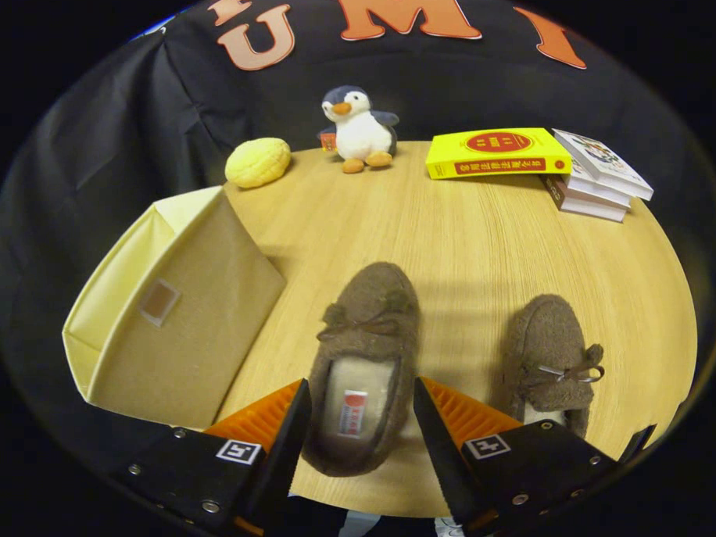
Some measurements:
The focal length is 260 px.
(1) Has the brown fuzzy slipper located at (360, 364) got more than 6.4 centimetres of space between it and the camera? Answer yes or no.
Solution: Yes
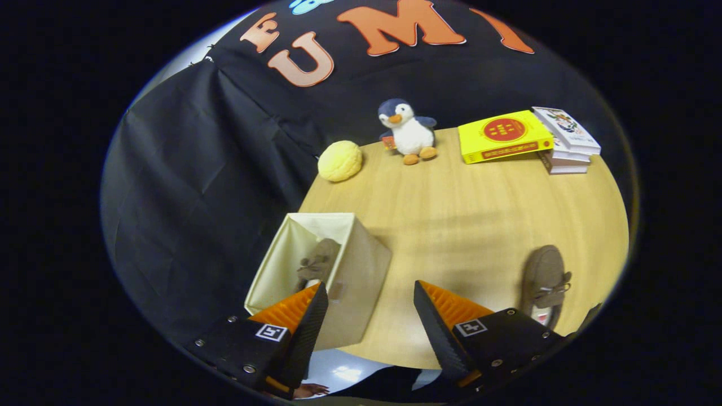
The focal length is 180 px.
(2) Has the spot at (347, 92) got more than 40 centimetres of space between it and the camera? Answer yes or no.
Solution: Yes
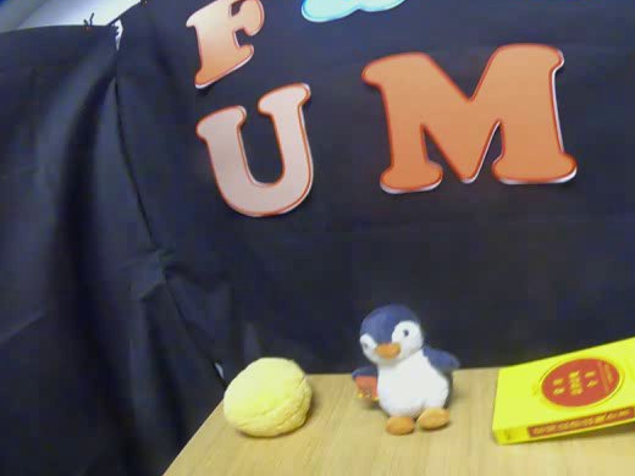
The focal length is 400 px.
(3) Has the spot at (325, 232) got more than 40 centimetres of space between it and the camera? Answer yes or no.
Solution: Yes
